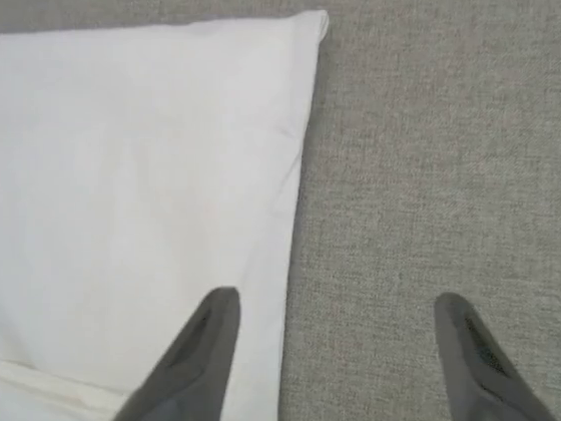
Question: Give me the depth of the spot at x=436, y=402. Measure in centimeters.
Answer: 14.6 cm.

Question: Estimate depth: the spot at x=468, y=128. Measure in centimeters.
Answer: That's 16.7 cm.

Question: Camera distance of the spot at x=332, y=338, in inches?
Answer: 6.4 in or so.

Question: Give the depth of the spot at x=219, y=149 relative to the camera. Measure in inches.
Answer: Roughly 7.2 in.

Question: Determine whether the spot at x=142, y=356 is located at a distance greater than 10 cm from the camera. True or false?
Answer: True.

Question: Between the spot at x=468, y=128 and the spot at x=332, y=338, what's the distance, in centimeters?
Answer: The distance is about 8.5 cm.

